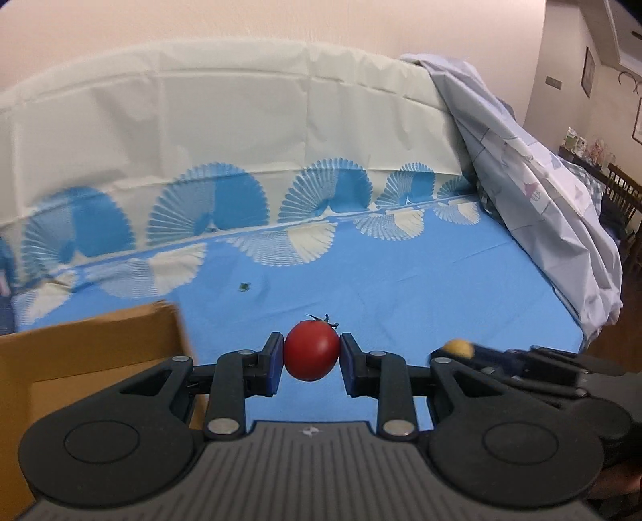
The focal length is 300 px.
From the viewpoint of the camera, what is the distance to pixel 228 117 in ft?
1.735

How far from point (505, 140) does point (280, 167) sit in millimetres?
721

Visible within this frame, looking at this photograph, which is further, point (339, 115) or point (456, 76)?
point (456, 76)

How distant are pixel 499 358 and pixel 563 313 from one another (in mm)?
665

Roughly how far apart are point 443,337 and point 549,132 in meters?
2.137

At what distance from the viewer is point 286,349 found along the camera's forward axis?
14.6cm

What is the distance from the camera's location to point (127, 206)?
0.494 metres

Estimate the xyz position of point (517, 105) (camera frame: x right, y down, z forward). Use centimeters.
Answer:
(124.2, -99.3, 130.2)

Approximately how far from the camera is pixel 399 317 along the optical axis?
53.0 cm

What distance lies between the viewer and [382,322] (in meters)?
0.518

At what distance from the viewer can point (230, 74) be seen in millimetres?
488

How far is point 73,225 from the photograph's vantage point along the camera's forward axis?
0.438 m

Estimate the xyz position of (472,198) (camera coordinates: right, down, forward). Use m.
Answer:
(0.596, -0.259, 0.986)

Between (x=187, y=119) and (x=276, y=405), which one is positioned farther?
(x=187, y=119)

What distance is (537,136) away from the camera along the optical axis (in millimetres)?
1518

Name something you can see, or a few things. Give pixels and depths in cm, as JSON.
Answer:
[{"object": "open cardboard box", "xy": [92, 353], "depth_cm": 30.5}, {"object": "blue tabletop", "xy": [401, 289], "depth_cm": 59.3}, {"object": "red tomato", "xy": [312, 351], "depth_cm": 14.0}, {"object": "fan-patterned sheet", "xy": [240, 152], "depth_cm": 57.7}]

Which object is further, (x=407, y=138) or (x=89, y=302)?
(x=407, y=138)

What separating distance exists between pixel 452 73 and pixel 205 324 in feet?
3.349
